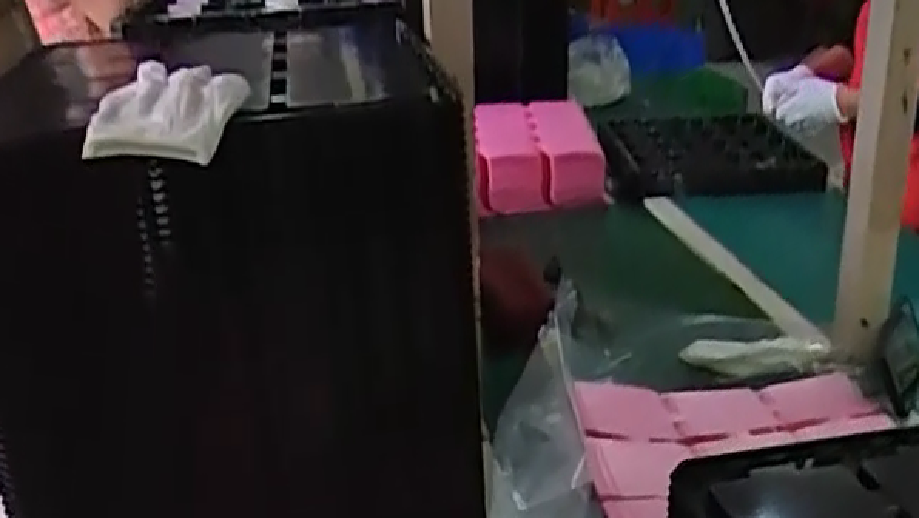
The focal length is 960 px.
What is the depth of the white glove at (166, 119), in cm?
61.9
